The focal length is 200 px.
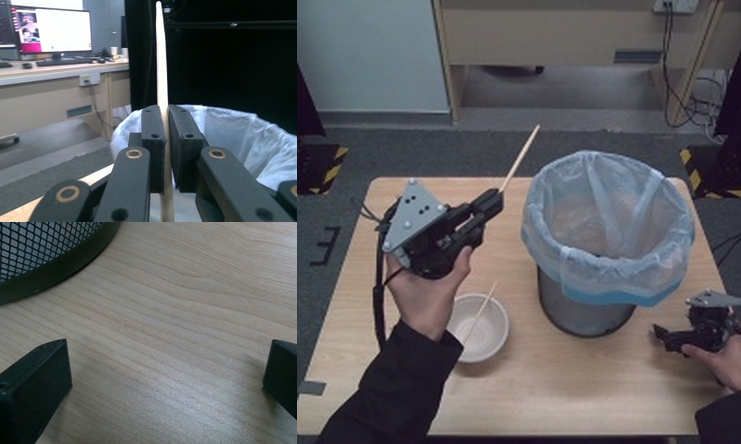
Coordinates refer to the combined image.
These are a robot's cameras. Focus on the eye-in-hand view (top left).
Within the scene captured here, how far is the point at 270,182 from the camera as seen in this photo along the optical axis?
0.688 ft

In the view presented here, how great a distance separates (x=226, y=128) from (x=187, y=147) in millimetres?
311

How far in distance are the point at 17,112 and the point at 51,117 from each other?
0.226m

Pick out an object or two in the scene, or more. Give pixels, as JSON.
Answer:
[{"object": "stick", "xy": [160, 70]}]

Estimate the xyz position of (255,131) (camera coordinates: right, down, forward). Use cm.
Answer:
(17.1, 3.3, 32.4)

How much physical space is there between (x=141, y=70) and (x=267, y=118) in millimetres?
911

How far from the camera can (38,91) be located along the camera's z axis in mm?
1373

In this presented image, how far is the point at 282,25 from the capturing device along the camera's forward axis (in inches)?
37.84

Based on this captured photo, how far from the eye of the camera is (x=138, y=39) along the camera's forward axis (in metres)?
1.445

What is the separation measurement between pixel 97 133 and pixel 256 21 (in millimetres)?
1627

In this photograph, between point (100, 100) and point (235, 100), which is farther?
point (100, 100)

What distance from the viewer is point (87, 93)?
5.369 ft

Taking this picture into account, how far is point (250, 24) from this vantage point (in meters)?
1.059

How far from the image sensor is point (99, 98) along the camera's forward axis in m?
1.727

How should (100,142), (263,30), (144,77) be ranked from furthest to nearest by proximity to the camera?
(100,142), (144,77), (263,30)

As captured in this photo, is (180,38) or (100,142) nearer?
(180,38)

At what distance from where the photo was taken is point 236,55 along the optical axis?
3.859 ft

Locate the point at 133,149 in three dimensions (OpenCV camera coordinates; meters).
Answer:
(-0.006, 0.014, 0.073)
